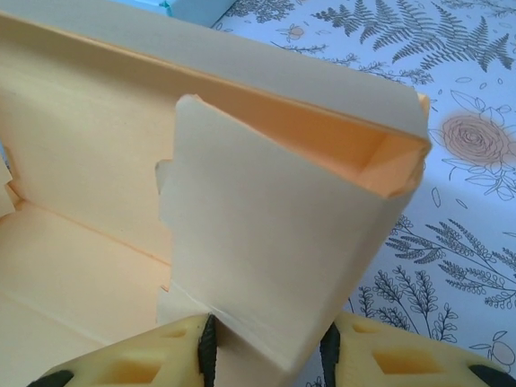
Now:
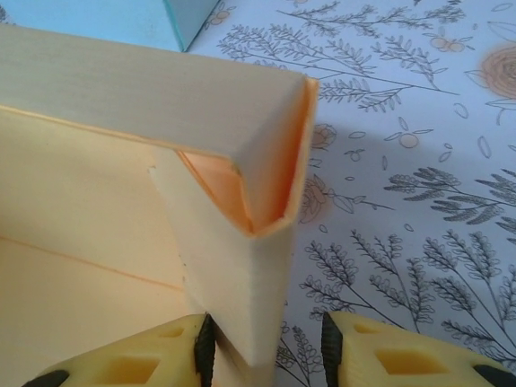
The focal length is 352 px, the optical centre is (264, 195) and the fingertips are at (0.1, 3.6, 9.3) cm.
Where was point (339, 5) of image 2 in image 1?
[327, 49]
